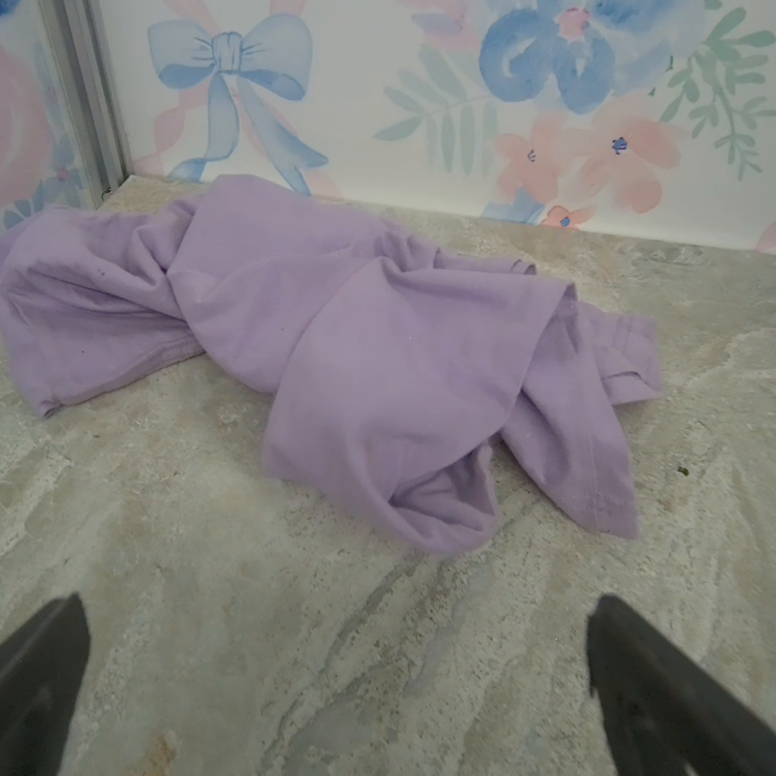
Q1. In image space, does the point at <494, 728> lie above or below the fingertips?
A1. below

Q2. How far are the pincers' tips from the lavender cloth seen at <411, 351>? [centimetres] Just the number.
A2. 17.5

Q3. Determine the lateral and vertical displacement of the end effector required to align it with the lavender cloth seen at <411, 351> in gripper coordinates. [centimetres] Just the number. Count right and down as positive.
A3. (4.1, 3.9)

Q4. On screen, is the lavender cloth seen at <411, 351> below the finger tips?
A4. no

